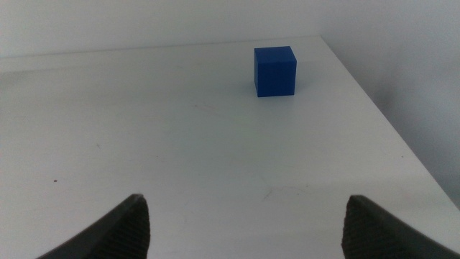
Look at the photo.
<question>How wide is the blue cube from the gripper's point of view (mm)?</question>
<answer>54</answer>
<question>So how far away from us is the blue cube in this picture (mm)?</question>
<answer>421</answer>
